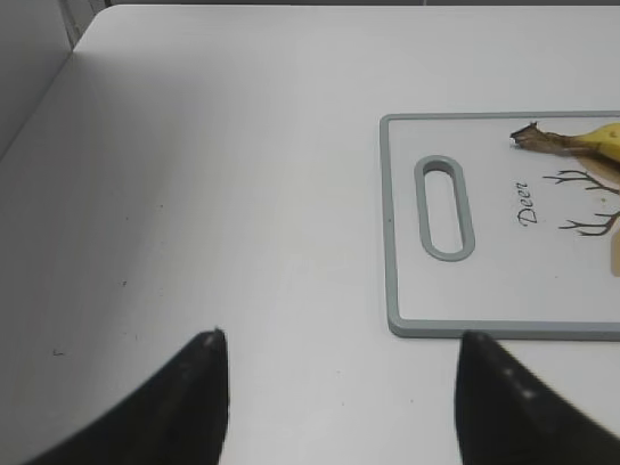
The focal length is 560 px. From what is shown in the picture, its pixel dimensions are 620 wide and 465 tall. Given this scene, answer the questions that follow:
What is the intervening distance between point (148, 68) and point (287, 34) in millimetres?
154

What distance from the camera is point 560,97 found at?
1.719 feet

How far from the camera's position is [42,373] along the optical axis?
377 mm

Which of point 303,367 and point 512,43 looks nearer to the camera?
point 303,367

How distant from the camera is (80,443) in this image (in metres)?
0.078

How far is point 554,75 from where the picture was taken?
1.787 ft

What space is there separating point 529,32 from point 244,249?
0.400 meters

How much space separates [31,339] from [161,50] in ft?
1.141

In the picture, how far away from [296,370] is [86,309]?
0.160 m

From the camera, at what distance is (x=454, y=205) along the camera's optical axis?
17.48 inches

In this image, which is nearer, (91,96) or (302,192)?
(302,192)

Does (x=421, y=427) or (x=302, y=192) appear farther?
(x=302, y=192)

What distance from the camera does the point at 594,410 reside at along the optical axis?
0.338m

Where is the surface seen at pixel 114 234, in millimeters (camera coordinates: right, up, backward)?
(-154, -1, -450)

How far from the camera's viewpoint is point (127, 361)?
37.9cm

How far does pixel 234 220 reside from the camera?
17.80 inches

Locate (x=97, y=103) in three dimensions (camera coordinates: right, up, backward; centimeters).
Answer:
(-20.8, 12.7, -55.9)
